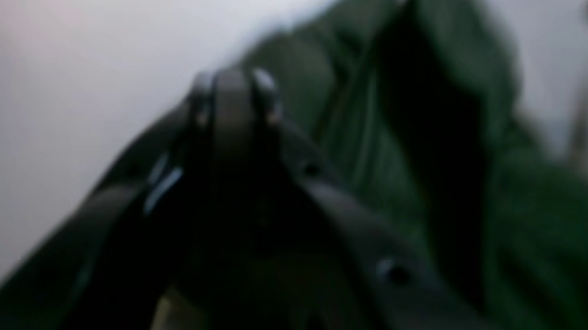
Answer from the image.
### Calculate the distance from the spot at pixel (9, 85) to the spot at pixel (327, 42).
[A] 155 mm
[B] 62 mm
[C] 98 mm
[A] 155 mm

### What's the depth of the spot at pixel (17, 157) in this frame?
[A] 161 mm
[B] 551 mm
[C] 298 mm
[A] 161 mm

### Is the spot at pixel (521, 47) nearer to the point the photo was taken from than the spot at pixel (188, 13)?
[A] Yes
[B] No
[B] No

